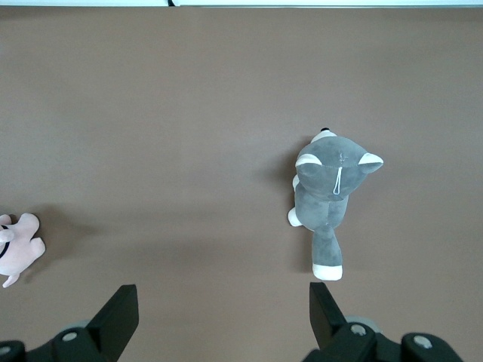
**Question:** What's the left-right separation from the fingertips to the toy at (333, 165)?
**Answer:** 6.1 inches to the right.

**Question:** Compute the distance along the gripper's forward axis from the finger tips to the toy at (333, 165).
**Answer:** 12.0 inches.

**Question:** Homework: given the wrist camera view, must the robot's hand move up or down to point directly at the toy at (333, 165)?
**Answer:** Up.

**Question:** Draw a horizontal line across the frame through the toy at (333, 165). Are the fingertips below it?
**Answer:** Yes.

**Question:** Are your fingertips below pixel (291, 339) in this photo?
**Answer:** No.

